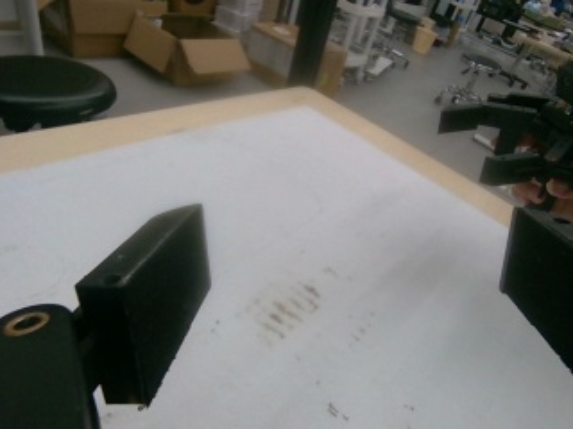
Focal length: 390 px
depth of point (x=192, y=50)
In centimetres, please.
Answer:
197.8 cm.
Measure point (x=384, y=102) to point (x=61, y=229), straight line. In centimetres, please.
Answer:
266.9 cm.
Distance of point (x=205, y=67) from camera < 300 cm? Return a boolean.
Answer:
True
